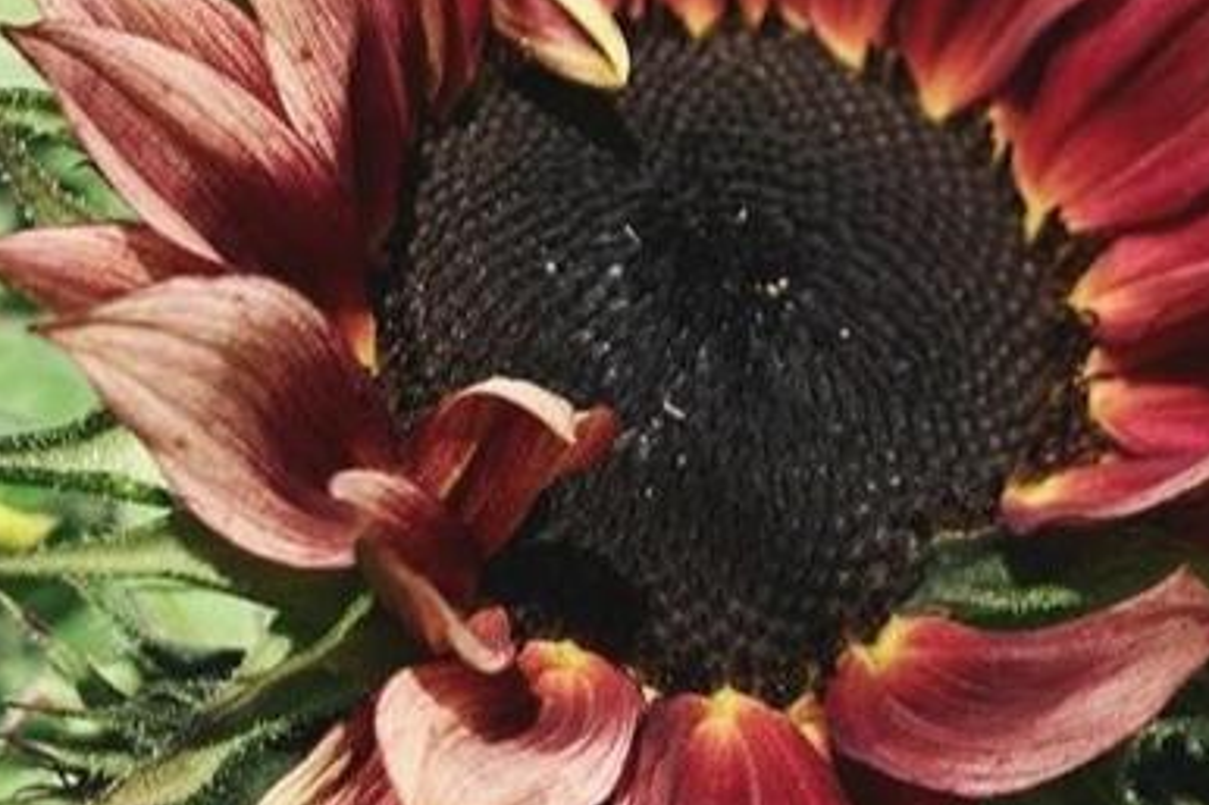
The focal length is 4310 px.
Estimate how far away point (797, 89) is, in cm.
41.8
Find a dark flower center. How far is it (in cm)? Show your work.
Pixel: (737, 339)
Edges: (455, 114), (969, 527)
Apparent span = sqrt((969 - 455)^2 + (527 - 114)^2) = 659 px
Physical span ≈ 6.0 cm
Distance from the camera = focal length * physical span / apparent span = 4310 * 6.0 / 659 = 39.2 cm
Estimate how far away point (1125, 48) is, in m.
0.410
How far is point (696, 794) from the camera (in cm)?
35.4
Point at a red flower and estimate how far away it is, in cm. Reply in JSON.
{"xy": [825, 252], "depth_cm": 39.9}
